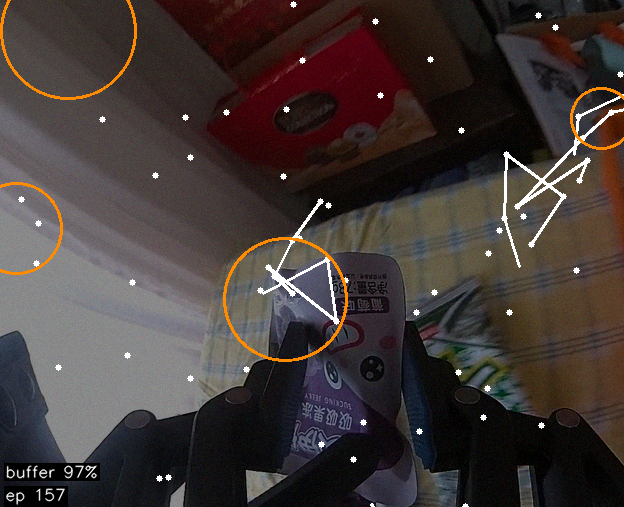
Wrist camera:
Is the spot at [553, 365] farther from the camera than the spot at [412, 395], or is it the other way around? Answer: spot at [553, 365]
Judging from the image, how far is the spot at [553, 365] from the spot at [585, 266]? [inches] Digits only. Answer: 2.6
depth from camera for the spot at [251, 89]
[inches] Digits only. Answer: 19.4
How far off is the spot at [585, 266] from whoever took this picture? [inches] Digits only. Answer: 6.5
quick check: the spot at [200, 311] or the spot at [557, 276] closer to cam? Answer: spot at [557, 276]
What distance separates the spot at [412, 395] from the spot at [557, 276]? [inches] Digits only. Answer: 6.2
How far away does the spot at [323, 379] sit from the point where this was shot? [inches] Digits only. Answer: 4.4
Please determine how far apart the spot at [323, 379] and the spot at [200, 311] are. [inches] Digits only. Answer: 14.6
